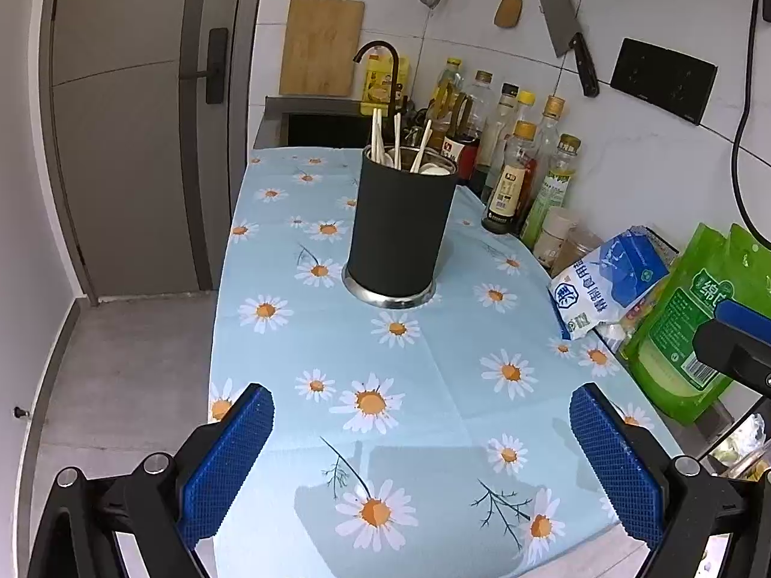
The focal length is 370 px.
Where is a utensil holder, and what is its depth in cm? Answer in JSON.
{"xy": [402, 232], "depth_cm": 38.9}
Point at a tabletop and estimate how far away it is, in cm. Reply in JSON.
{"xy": [423, 412], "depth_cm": 33.0}
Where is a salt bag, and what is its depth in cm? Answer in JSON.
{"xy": [609, 286], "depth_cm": 45.9}
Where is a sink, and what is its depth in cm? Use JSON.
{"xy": [327, 127], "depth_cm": 117.5}
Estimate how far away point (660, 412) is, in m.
0.38
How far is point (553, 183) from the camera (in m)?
0.56
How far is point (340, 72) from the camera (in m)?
1.13
